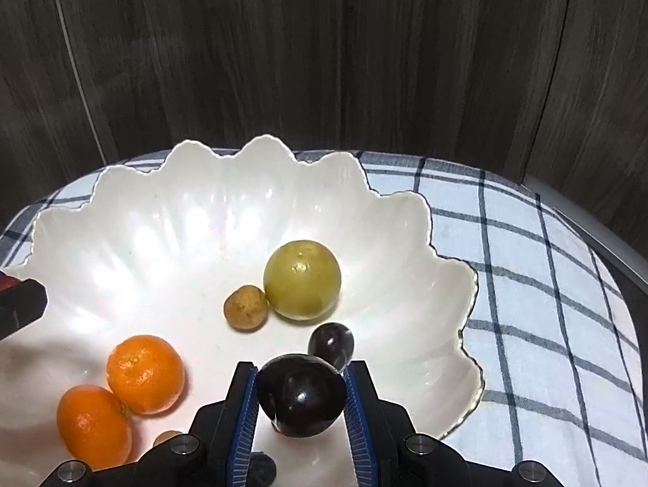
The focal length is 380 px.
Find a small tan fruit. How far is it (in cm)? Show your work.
Position in the image: (245, 308)
Edge pixels: (228, 322), (266, 297)
Size in the image = √((266 − 228)² + (322 − 297)²) = 45 px
True size ≈ 2.8 cm
Depth = focal length × true size ÷ size in the image = 380 × 2.8 ÷ 45 = 23.6 cm
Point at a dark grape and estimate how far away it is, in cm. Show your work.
Position in the image: (331, 342)
Edge pixels: (313, 332), (352, 354)
Size in the image = √((352 − 313)² + (354 − 332)²) = 45 px
True size ≈ 2.5 cm
Depth = focal length × true size ÷ size in the image = 380 × 2.5 ÷ 45 = 21.1 cm
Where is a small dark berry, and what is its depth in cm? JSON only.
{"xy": [260, 471], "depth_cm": 16.3}
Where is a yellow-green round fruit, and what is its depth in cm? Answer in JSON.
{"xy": [302, 280], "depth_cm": 21.3}
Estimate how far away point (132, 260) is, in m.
0.263
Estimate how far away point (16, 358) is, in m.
0.178
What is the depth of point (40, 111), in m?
0.377
